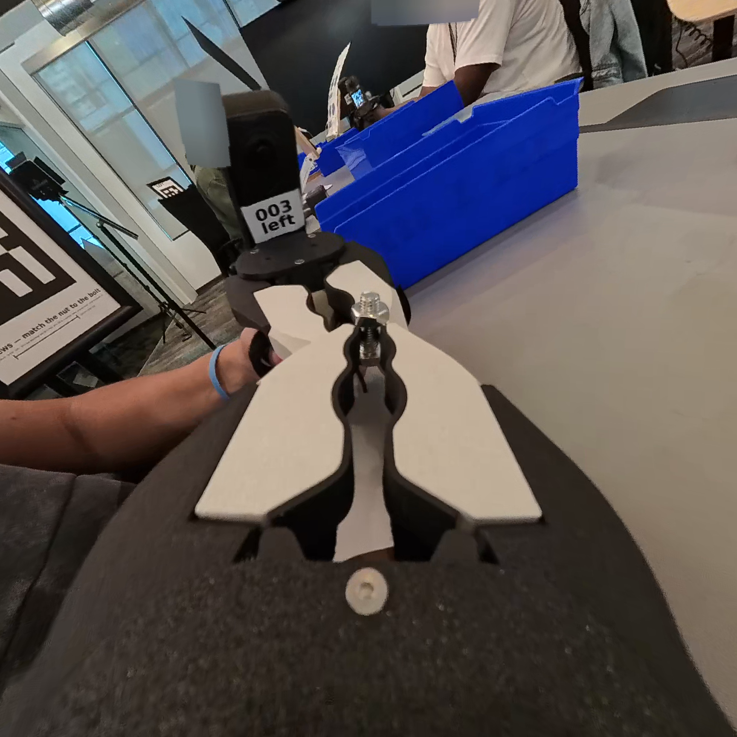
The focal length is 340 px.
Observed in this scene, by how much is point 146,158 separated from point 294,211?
5448mm

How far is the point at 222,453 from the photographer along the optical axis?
2.98 inches

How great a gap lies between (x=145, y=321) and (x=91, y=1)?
302.8cm

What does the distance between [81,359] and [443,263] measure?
0.60 meters

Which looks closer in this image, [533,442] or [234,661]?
[234,661]

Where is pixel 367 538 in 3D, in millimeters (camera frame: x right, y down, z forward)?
(0, 95, 200)

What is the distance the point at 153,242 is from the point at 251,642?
5.60 m

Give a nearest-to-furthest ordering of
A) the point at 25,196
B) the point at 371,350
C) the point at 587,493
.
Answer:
the point at 587,493 < the point at 371,350 < the point at 25,196

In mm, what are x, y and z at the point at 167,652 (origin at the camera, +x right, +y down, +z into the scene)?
(-25, 35, 45)

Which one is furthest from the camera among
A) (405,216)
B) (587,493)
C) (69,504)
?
(405,216)

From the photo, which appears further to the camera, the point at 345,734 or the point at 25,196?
the point at 25,196

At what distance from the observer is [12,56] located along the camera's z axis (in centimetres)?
330.7

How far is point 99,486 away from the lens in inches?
11.00

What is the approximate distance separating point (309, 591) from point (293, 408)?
0.04 metres

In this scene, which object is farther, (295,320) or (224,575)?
(295,320)

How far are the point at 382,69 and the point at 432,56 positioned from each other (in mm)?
2656

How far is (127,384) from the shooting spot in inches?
13.55

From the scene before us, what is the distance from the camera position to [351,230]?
0.34 meters

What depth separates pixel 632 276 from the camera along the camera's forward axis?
0.25 meters

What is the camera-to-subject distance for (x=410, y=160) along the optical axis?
0.50 metres

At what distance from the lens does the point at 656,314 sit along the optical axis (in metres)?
0.21

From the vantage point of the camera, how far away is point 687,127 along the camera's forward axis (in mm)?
363

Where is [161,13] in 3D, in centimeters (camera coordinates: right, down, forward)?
(-223.9, -386.2, 355.9)
